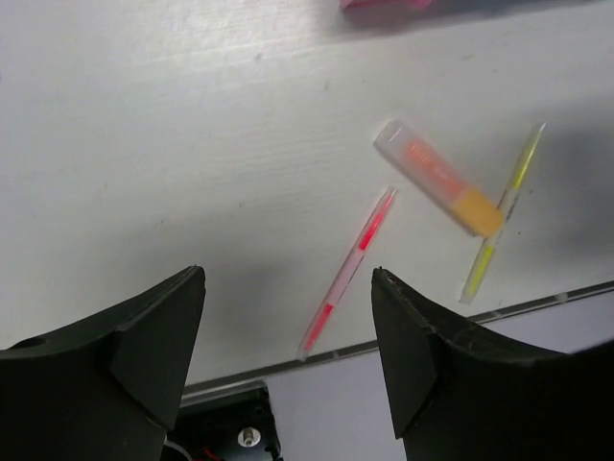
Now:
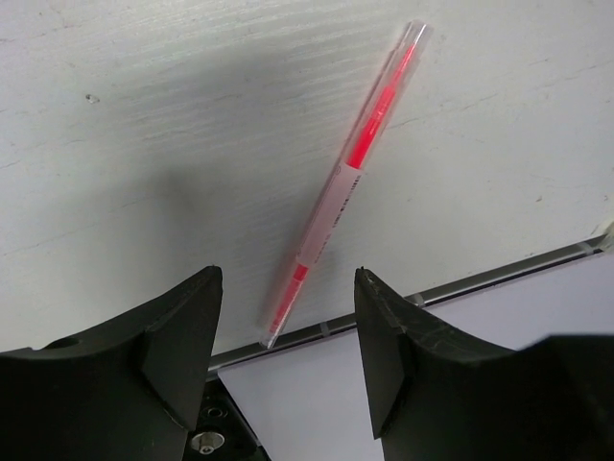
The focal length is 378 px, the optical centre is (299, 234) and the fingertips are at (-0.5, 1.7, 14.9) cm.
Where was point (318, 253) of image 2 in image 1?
[339, 297]
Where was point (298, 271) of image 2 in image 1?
[326, 308]
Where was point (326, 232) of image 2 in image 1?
[344, 285]
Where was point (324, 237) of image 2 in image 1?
[343, 288]
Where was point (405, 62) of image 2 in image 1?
[388, 203]
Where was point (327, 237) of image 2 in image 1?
[345, 288]
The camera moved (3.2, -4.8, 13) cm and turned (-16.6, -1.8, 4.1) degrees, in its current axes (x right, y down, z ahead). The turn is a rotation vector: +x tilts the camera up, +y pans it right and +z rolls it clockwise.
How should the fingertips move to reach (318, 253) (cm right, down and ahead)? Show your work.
Same point in image 1: (339, 297)
Lens distortion: small
Without the rotation = (339, 297) rotated by (16.6, 1.8, -4.1) degrees = (351, 183)
Parallax in y = 183 - 253 = -70 px
Pixels from centre = 183 - 234 = -51 px
Depth = (focal length * move down - pixels from centre * move ahead) / parallax = (378 * (-4.8) - (-51) * 13) / (-70) = (-1814.4 - (-663)) / (-70) = -1151.4 / (-70) = 16.4 cm
Right of the camera = (x - centre x) * depth / focal length = (318 - 299) * 16.4 / 378 = 0.8 cm
Down from the camera = (y - centre y) * depth / focal length = (253 - 234) * 16.4 / 378 = 0.8 cm
From the fingertips = (right, down, depth) - fingertips = (0.8, 0.8, 16.4) - (-0.5, 1.7, 14.9) = (1.3, -0.9, 1.5) cm
Would closing now pinch that exact spot? no
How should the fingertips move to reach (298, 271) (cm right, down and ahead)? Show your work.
Same point in image 1: (326, 308)
Lens distortion: small
Without the rotation = (326, 308) rotated by (16.6, 1.8, -4.1) degrees = (339, 195)
Parallax in y = 195 - 271 = -76 px
Pixels from centre = 195 - 234 = -39 px
Depth = (focal length * move down - pixels from centre * move ahead) / parallax = (378 * (-4.8) - (-39) * 13) / (-76) = (-1814.4 - (-507)) / (-76) = -1307.4 / (-76) = 17.2 cm
Right of the camera = (x - centre x) * depth / focal length = (298 - 299) * 17.2 / 378 = 0.0 cm
Down from the camera = (y - centre y) * depth / focal length = (271 - 234) * 17.2 / 378 = 1.7 cm
From the fingertips = (right, down, depth) - fingertips = (0.0, 1.7, 17.2) - (-0.5, 1.7, 14.9) = (0.5, 0.0, 2.3) cm
Would closing now pinch that exact spot? maybe
